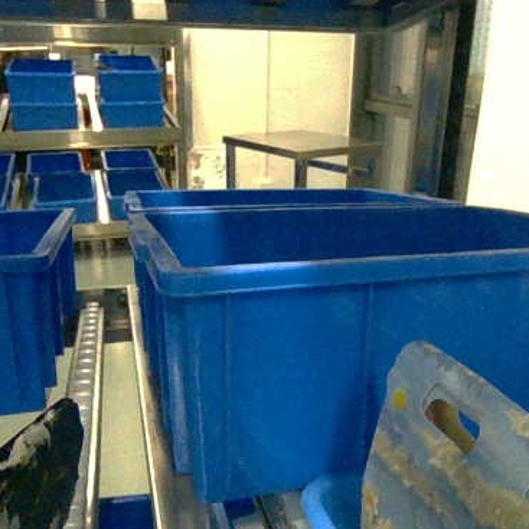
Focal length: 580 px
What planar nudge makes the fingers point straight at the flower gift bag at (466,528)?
right 7.7cm and down 15.8cm
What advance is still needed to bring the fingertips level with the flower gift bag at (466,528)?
about 9.1cm
